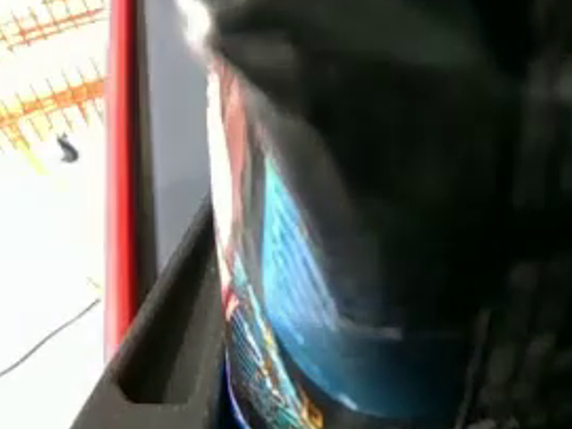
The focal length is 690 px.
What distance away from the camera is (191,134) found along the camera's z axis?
0.238 meters

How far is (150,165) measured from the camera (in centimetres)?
23.3

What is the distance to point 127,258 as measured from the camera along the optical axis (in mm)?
210

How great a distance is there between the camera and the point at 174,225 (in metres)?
0.216

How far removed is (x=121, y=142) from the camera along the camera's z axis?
24.0 cm

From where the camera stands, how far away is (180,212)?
218 millimetres
